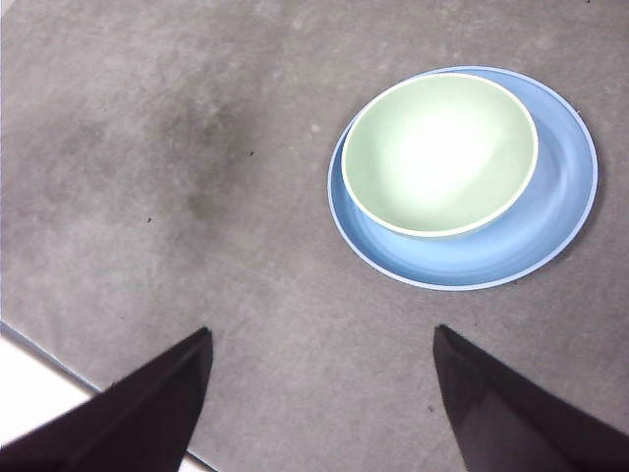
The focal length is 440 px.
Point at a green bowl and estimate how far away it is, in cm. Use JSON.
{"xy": [439, 153], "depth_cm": 38.5}
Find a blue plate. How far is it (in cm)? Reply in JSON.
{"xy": [550, 217], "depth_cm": 33.2}
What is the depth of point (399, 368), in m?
0.323
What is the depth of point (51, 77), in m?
0.587
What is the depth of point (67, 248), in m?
0.459
